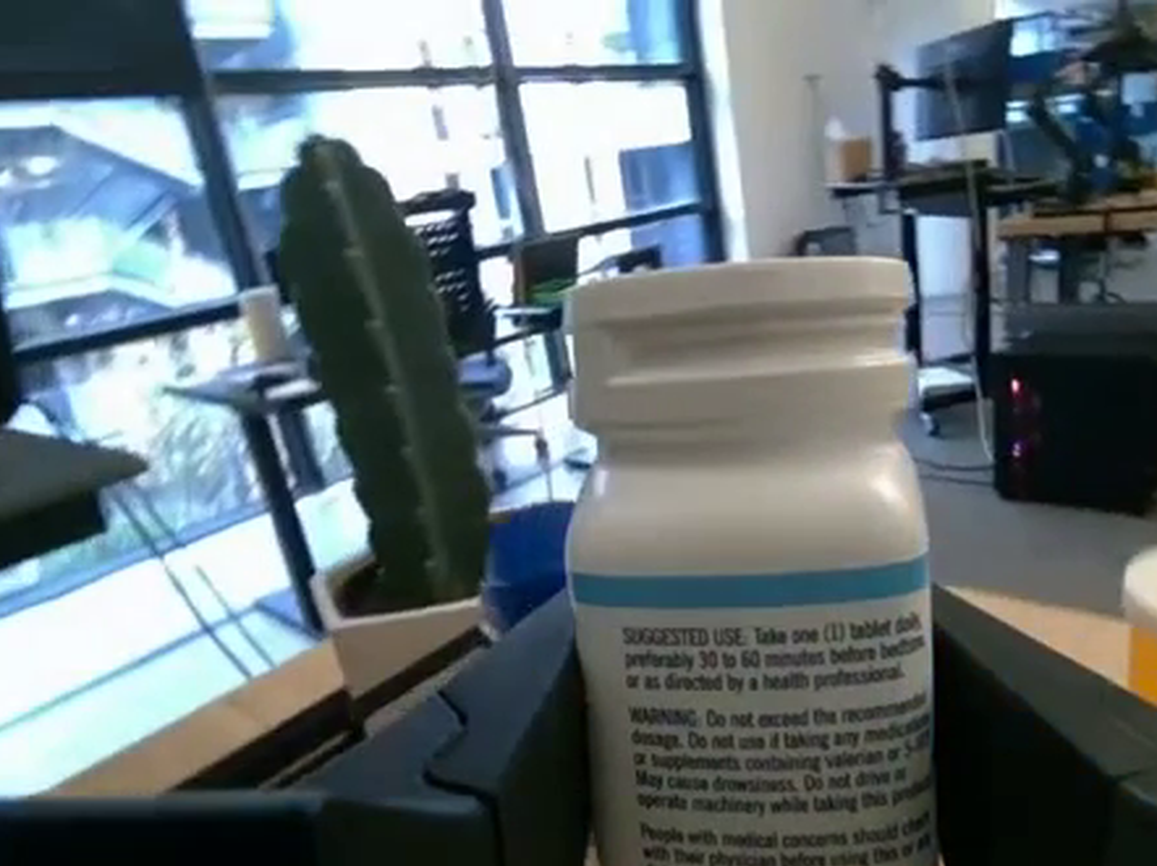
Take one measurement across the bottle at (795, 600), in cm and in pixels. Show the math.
Actual span ≈ 3.4 cm
Edge pixels: (575, 606), (928, 597)
Span in the image = √((928 − 575)² + (606 − 597)²) = 353 px
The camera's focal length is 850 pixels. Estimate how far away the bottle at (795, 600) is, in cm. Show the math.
Depth = focal length × actual span / span in the image = 850 × 3.4 / 353 = 8.2 cm
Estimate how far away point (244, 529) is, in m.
3.374
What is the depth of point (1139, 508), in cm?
244.2
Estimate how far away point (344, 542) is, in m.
3.036
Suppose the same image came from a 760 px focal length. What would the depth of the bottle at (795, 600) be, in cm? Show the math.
Depth = focal length × actual span / span in the image = 760 × 3.4 / 353 = 7.3 cm
